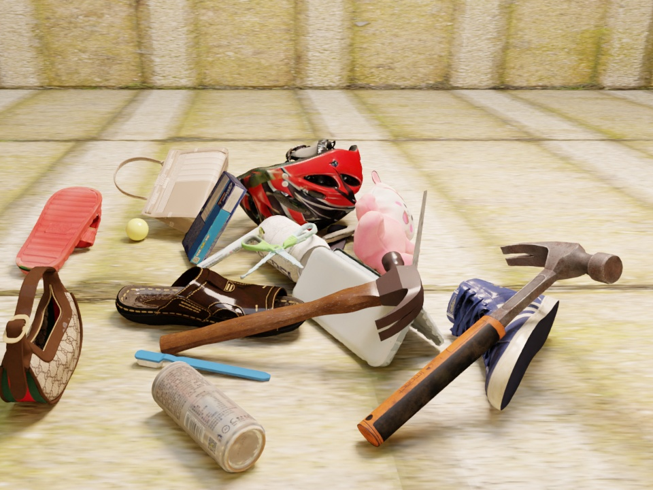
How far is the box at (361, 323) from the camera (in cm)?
83.8
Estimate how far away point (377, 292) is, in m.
0.73
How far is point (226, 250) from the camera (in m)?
0.97
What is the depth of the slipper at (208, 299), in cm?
84.0
